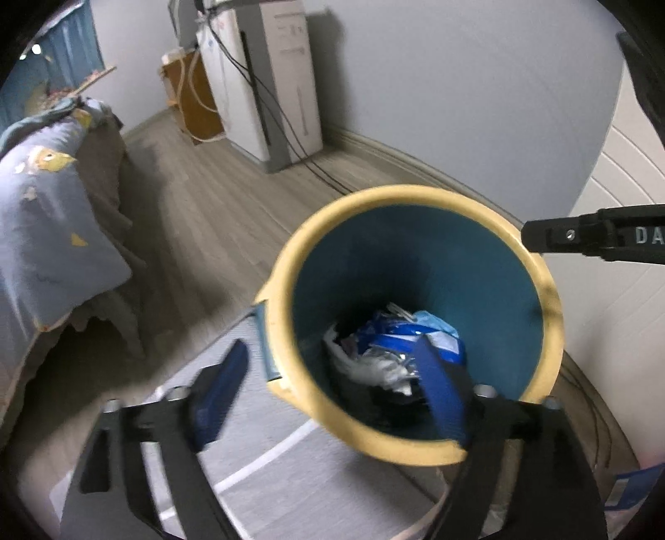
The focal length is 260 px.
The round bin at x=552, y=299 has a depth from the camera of 16.5cm.
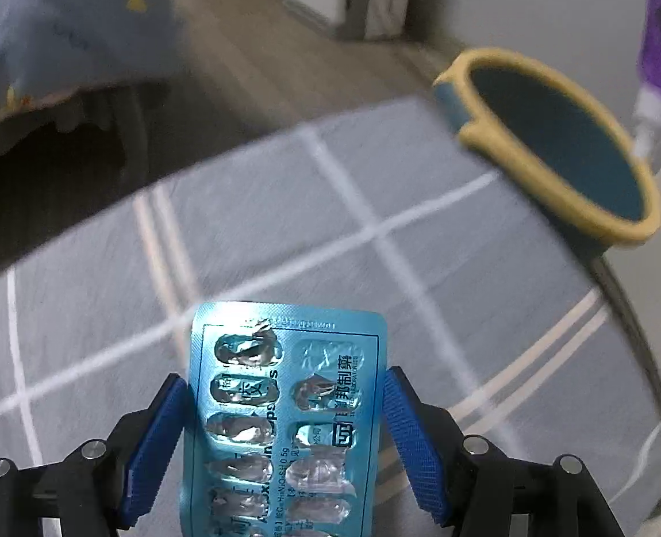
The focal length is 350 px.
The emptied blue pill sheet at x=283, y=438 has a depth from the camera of 10.3cm.
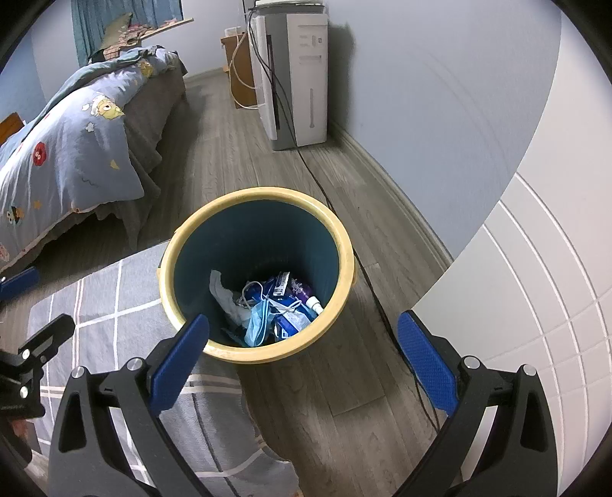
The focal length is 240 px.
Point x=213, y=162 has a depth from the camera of 88.4cm.
